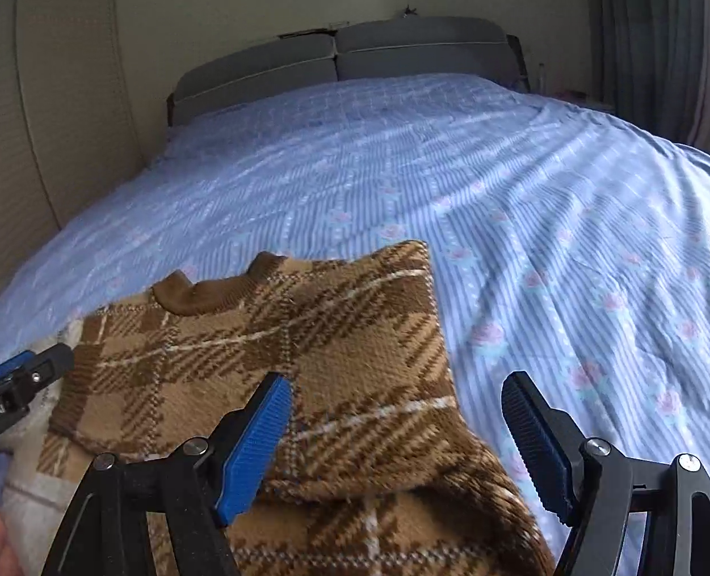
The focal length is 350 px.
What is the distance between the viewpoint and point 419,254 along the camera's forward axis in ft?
0.708

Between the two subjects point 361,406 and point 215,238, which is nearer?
point 361,406

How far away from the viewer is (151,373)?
210mm

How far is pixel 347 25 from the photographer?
4.967 feet

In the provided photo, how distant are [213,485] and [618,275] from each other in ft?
0.958

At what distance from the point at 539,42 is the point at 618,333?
7.062 ft

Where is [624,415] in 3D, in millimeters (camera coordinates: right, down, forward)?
(145, 73, 141)

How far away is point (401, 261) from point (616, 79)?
81.77 inches

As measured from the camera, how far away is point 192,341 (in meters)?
0.227

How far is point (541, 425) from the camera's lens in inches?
3.09

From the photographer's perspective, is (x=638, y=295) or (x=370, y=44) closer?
(x=638, y=295)

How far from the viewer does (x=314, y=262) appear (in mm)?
279

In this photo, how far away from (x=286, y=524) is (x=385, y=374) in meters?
0.090

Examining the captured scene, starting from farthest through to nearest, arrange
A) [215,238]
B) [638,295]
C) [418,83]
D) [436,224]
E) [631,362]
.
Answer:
1. [418,83]
2. [215,238]
3. [436,224]
4. [638,295]
5. [631,362]

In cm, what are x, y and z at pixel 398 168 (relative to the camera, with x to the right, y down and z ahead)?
(5.7, -16.3, 45.5)

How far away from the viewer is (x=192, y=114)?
1.498 m

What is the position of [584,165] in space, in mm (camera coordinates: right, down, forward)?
(323, -176, 399)

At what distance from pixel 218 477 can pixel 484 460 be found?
0.373 feet

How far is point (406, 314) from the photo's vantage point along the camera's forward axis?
0.616 feet

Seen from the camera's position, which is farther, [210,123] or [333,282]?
[210,123]

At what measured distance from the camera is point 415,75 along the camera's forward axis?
1.278m

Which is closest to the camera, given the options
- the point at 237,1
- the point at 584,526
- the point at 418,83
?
the point at 584,526

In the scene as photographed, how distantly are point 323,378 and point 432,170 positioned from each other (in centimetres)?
34.6
